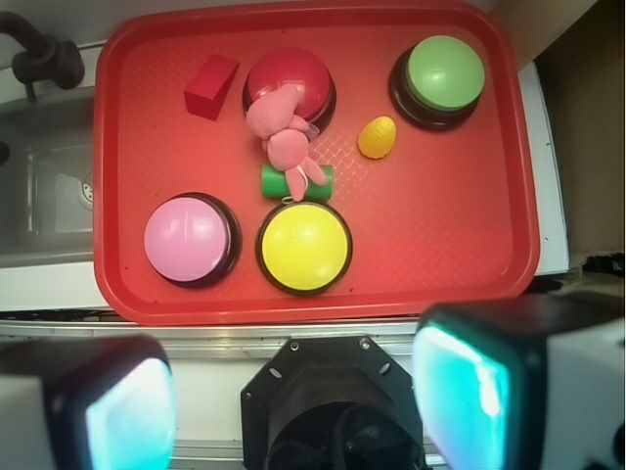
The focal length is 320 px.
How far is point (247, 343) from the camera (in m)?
0.292
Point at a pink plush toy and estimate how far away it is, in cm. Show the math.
Location: (284, 131)
Opposite edges: (265, 95), (320, 184)
Apparent size = sqrt((320 - 265)^2 + (184 - 95)^2) = 105 px
Real size ≈ 8.2 cm
Depth = focal length * real size / apparent size = 320 * 8.2 / 105 = 25.0 cm
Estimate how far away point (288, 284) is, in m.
0.271
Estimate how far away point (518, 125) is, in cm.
29.9
